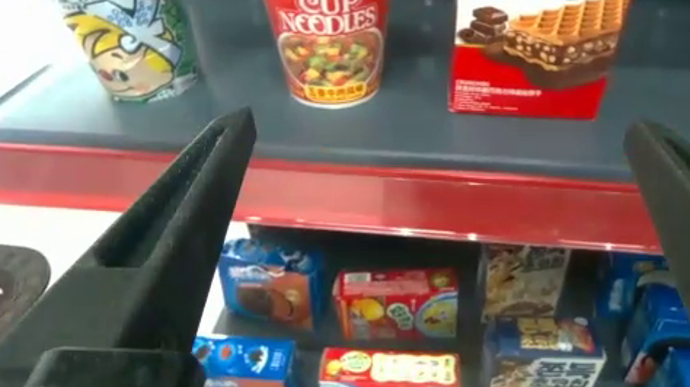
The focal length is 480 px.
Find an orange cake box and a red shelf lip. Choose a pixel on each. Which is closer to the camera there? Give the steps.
Orange cake box: pixel (393, 303), depth ≈ 59.6 cm
Red shelf lip: pixel (465, 205), depth ≈ 27.8 cm
Compare the depths: 27.8 < 59.6
Closer to the camera: red shelf lip
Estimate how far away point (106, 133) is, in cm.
28.7
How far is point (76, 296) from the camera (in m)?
0.072
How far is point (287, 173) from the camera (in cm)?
27.8
